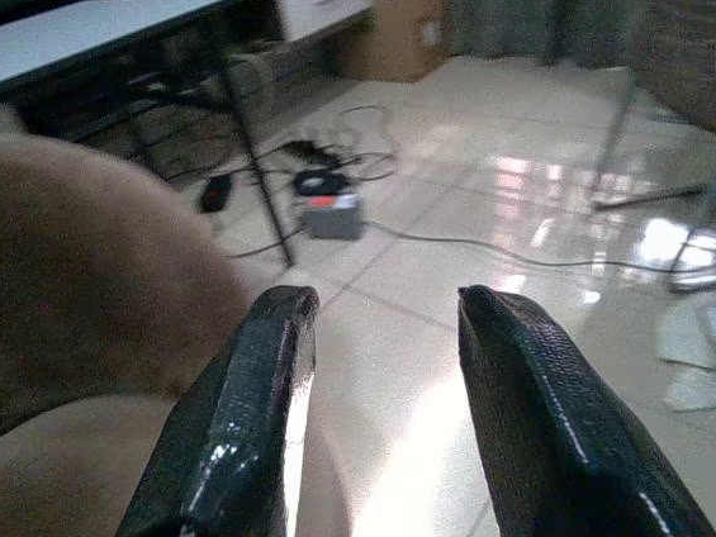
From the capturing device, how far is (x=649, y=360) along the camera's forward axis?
3.163 ft

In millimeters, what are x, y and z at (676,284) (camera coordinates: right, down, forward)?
(658, 33, 1072)

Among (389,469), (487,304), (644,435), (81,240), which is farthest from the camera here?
(389,469)

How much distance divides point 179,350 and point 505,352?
58.9 cm

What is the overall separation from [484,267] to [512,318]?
1.190 meters

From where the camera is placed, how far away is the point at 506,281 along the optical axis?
1.193 m

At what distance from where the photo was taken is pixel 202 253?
595mm

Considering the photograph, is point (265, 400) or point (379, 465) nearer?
point (265, 400)

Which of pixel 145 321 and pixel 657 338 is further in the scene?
pixel 657 338

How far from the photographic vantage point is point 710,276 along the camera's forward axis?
1069 mm

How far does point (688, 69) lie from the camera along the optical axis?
2.946 feet

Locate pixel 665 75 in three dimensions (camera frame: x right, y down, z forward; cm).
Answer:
(57.4, -36.1, 95.3)

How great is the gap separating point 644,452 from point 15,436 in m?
0.774

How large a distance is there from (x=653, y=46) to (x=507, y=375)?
111.8 cm

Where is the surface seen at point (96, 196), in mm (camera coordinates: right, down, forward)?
(-303, -83, 586)

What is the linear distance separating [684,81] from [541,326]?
1.065 m

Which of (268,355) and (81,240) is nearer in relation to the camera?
(268,355)

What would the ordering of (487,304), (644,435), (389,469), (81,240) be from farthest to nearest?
(389,469), (81,240), (487,304), (644,435)

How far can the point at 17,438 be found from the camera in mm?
640

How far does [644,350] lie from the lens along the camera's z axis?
98.1 cm

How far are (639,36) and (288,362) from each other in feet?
3.860

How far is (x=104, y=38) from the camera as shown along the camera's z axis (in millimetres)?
846

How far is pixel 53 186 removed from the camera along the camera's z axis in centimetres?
58.3
